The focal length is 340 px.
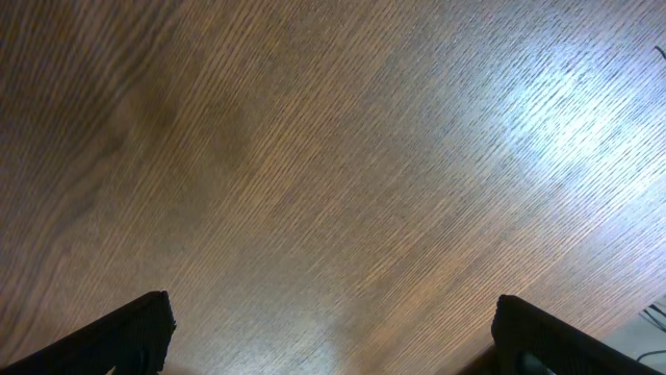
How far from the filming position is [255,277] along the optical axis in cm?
24.4

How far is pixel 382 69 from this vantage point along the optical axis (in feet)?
0.616

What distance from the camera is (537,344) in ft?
0.246

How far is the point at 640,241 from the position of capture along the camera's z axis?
23.4 cm

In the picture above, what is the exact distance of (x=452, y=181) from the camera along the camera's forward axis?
0.216 metres

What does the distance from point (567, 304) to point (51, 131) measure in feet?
1.231

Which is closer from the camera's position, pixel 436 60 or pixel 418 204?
pixel 436 60

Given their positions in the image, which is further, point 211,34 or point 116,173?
point 116,173

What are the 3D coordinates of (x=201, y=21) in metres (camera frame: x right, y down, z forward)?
(-0.068, -0.087, 0.177)

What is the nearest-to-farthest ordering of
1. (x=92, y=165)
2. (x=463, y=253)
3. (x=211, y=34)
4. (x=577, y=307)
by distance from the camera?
(x=211, y=34), (x=92, y=165), (x=463, y=253), (x=577, y=307)

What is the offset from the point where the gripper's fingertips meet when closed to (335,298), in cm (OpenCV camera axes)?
(0.4, 4.9, 15.8)

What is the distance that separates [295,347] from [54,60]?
0.251m

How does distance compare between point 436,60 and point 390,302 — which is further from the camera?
point 390,302

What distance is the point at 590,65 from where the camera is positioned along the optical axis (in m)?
0.187

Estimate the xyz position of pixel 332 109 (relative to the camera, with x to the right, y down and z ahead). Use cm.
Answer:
(0.1, -4.4, 19.6)

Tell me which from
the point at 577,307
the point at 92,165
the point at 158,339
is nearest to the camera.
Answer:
the point at 158,339

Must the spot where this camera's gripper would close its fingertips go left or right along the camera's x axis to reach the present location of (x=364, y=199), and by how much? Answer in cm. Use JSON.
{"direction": "right", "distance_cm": 2.3}

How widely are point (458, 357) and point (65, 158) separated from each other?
0.323 m

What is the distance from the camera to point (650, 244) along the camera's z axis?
23.6 centimetres

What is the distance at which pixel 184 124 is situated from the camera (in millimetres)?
199

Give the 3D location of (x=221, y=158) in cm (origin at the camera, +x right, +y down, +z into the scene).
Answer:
(-6.7, -1.7, 20.8)

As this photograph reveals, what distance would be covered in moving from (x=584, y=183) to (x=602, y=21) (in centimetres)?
9.6

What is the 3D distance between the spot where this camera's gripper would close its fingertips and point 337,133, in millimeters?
126

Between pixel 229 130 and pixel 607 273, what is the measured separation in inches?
11.19

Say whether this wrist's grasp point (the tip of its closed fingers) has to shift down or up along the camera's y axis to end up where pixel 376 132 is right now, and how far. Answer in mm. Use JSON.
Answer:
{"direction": "up", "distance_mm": 67}

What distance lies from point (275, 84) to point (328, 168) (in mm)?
59

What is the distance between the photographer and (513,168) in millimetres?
212
